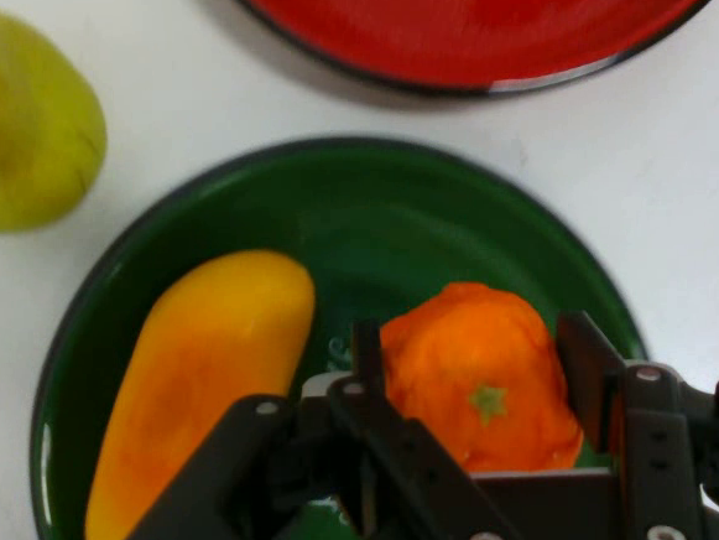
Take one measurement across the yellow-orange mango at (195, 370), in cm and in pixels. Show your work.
Actual size ≈ 9.7 cm
Endpoints: (96, 463), (305, 269)
Size in the image = sqrt((305 - 96)^2 + (463 - 269)^2) = 285 px
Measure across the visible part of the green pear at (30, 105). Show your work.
Actual size ≈ 7.2 cm
Endpoints: (30, 26), (30, 229)
Size in the image = 229 - 26 = 203 px
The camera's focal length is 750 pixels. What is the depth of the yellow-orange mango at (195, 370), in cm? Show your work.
Distance from the camera = focal length * actual size / size in the image = 750 * 9.7 / 285 = 25.5 cm
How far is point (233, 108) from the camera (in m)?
0.305
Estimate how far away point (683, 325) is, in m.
0.295
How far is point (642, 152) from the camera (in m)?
0.301
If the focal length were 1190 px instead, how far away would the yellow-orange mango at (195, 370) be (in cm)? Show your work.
Distance from the camera = focal length * actual size / size in the image = 1190 * 9.7 / 285 = 40.5 cm
